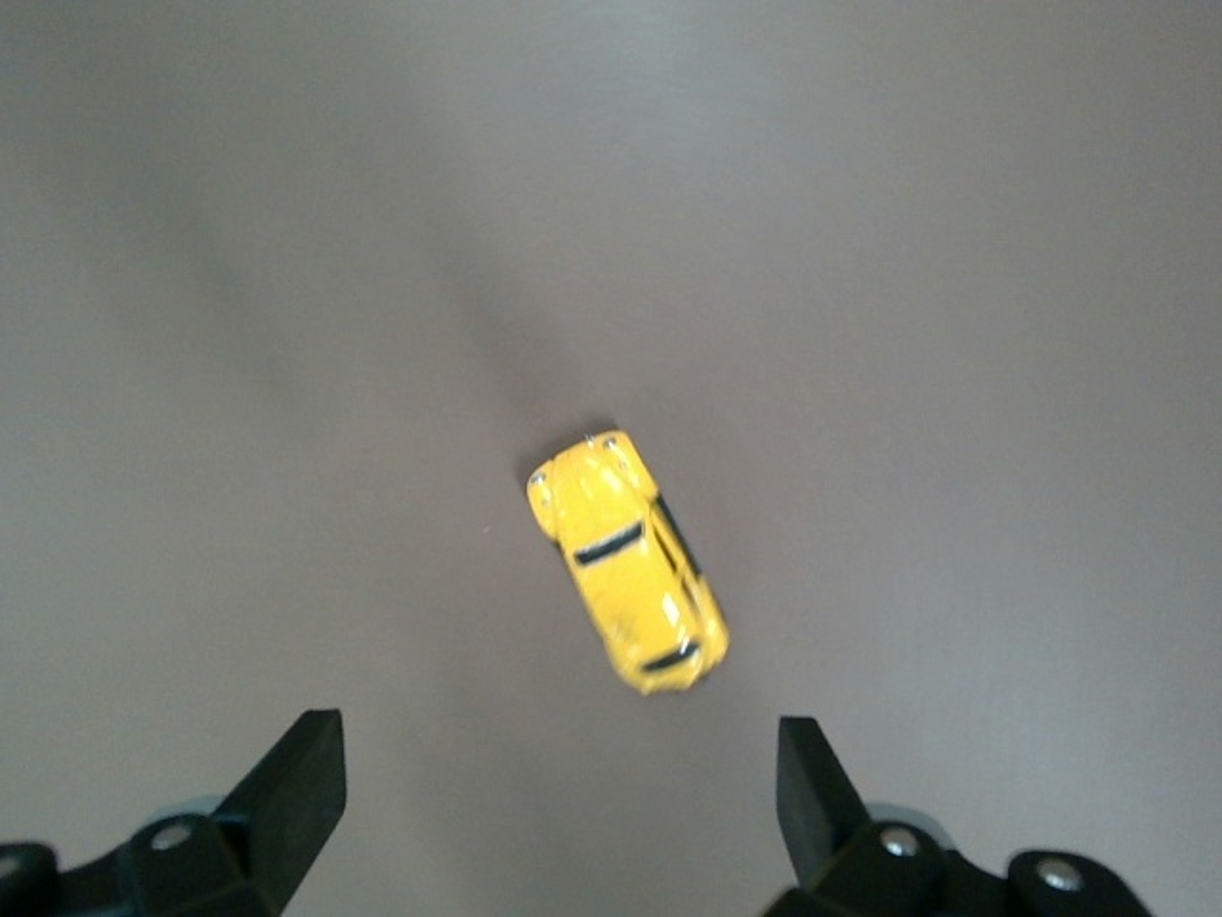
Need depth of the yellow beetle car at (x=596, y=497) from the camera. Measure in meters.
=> ~0.271m
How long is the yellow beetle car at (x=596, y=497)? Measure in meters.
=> ~0.104m
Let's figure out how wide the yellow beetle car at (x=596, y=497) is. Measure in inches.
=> ~1.8in
